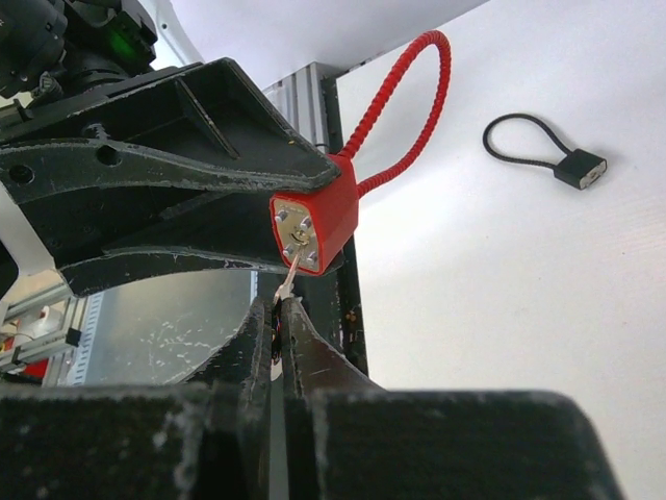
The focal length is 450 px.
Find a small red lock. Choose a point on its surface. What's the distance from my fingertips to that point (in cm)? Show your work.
Where the fingertips would meet: at (277, 304), depth ≈ 14.9 cm
Small red lock: at (316, 216), depth ≈ 14.9 cm
Forward = object depth − fingertip depth = 14.9 − 14.9 = 0.0 cm
Right of the fingertips ≈ 1.3 cm
Down from the fingertips ≈ -2.9 cm
Distance = √(forward² + right² + down²) = √(0.0² + 1.3² + (-2.9)²) = 3.2 cm
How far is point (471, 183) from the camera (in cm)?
51.3
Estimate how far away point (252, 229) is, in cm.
19.0
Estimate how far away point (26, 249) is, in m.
0.204
